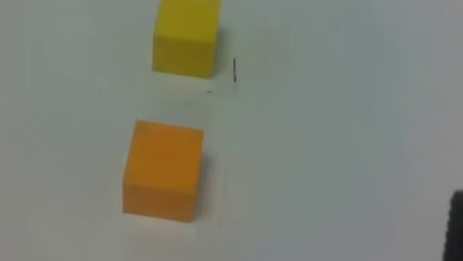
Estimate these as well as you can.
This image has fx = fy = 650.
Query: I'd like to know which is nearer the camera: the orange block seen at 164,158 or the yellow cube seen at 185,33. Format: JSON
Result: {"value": "orange block"}
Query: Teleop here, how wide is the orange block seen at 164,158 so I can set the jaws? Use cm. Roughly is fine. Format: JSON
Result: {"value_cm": 4}
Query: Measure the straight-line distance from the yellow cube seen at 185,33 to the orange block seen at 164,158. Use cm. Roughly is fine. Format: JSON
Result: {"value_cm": 9}
